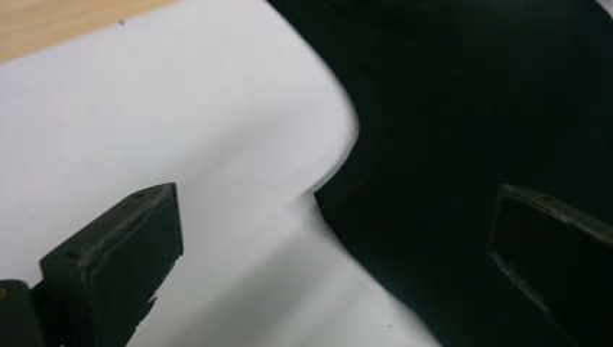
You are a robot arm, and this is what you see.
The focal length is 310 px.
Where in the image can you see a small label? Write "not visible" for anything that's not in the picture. not visible
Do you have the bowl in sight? No.
Depth reading at the black cloth at column 463, row 130? Use cm. Write "not visible" for anything that's not in the picture. Roughly 20.9 centimeters.
